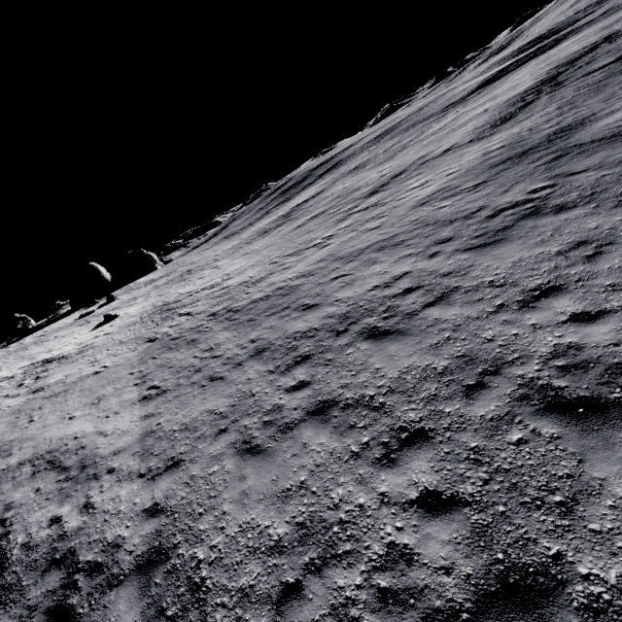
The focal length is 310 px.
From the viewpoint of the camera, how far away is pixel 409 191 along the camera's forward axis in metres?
18.0

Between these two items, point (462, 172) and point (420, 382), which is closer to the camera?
point (420, 382)

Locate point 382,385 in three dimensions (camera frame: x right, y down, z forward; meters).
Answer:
(1.48, 1.54, 6.45)

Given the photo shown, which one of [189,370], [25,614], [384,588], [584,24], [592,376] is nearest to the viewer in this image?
[384,588]

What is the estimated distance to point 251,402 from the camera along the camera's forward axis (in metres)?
8.18

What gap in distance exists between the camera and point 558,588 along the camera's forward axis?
3107 mm

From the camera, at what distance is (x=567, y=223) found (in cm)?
785

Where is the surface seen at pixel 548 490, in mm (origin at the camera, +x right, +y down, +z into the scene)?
(2871, 2167, 3758)

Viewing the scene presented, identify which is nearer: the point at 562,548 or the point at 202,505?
the point at 562,548

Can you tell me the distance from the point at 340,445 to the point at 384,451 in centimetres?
88

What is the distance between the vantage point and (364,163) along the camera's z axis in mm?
42188

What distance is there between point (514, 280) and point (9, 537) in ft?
45.2

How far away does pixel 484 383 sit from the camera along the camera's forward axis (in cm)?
532

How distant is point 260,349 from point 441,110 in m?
47.5

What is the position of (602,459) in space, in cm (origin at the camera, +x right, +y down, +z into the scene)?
(350, 178, 374)

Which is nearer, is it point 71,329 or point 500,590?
point 500,590

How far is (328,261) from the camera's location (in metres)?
14.9

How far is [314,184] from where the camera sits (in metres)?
57.6

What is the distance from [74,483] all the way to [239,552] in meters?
6.60

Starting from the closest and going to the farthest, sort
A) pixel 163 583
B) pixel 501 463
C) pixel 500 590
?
pixel 500 590
pixel 501 463
pixel 163 583

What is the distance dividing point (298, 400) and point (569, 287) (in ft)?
20.0

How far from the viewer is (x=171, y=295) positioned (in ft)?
94.7

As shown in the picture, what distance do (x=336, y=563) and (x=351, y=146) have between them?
78.8m
